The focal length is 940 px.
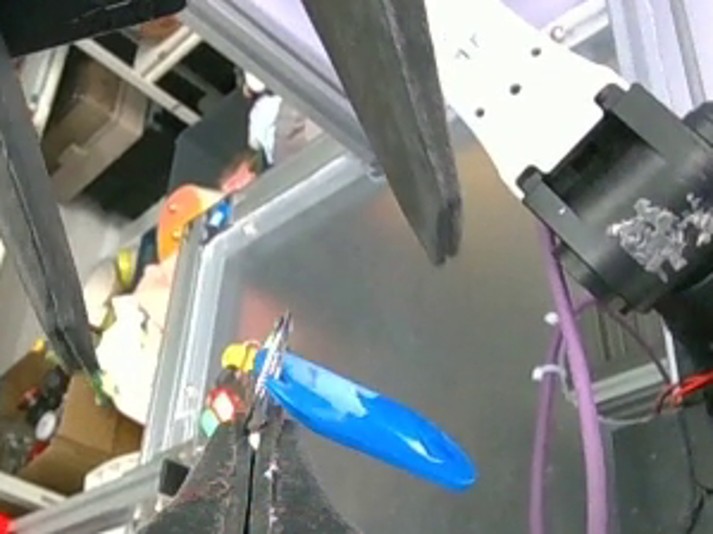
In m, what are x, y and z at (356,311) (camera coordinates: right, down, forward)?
(-0.001, 0.034, 0.714)

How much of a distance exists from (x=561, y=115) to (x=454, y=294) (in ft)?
0.833

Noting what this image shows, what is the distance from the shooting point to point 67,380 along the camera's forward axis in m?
2.083

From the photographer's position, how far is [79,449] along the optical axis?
2009mm

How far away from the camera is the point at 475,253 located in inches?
25.50

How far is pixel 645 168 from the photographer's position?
38.7 centimetres

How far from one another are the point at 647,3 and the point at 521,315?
0.767 ft

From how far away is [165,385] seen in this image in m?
0.856

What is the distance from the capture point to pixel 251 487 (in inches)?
4.38

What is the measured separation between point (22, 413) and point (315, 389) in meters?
2.176

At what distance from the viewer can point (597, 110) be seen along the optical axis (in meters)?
0.400

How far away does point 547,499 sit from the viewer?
507mm

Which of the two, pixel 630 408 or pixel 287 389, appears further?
pixel 630 408

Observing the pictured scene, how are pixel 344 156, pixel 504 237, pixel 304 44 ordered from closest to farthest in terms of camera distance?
pixel 504 237, pixel 304 44, pixel 344 156

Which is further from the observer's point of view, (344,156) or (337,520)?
(344,156)

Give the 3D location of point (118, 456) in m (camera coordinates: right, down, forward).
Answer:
(-0.531, 0.423, 2.040)

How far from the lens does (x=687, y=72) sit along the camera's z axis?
23.31 inches

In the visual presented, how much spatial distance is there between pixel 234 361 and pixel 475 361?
0.265 metres

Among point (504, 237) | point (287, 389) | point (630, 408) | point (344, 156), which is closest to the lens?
point (287, 389)

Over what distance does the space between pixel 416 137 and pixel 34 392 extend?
2210 millimetres

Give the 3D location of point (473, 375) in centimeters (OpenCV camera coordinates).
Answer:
(7.3, 6.9, 59.4)

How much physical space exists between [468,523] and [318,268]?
29.9cm
